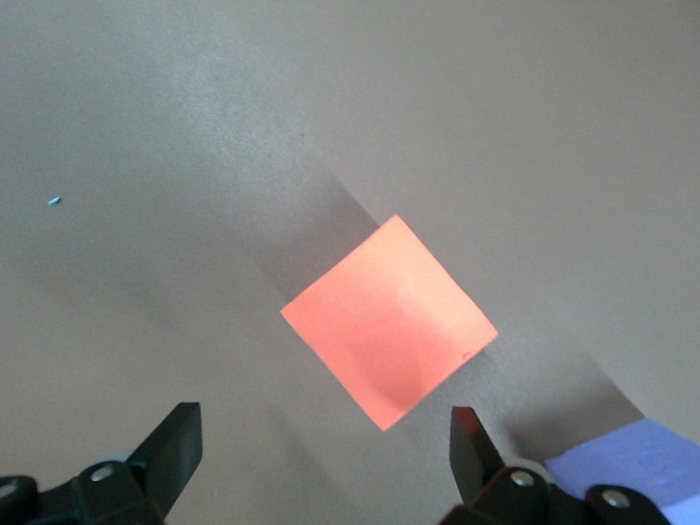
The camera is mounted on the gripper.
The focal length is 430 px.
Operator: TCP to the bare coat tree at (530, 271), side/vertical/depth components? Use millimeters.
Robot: I don't see any bare coat tree in this image.
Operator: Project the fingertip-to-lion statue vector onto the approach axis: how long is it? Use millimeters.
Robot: I don't see any lion statue in this image.
